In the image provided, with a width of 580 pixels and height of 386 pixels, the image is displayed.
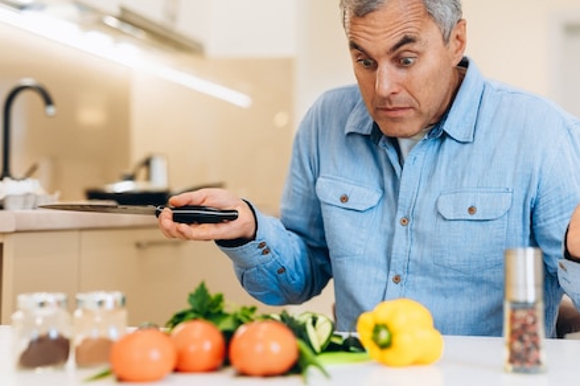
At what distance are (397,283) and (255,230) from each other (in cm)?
29

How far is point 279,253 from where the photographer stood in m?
1.77

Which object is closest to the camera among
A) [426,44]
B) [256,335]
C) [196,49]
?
[256,335]

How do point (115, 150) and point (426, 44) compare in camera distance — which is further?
point (115, 150)

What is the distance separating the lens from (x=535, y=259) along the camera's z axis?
1.01 meters

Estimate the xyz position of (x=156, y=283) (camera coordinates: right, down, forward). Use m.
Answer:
(-0.41, 0.28, 2.92)

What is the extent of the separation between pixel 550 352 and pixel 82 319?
0.57 meters

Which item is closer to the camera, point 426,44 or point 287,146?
point 426,44

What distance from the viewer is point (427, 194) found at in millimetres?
1748

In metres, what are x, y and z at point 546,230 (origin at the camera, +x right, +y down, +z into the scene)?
(0.46, 0.07, 1.68)

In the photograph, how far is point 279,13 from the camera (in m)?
4.03

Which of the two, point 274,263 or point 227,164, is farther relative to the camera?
point 227,164

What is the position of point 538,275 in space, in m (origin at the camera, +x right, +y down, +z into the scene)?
(0.27, 0.09, 1.02)

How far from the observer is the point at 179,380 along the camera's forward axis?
100cm

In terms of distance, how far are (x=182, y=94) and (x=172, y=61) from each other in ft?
0.51

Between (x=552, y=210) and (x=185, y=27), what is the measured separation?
246 centimetres

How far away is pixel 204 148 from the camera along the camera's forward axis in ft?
13.5

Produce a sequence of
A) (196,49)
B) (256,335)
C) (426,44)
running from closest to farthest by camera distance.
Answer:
(256,335) → (426,44) → (196,49)

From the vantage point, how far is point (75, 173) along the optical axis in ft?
12.2

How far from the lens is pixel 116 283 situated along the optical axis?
2615mm

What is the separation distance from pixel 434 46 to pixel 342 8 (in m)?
0.18

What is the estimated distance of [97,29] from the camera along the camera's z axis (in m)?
3.47

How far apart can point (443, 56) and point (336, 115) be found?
31cm
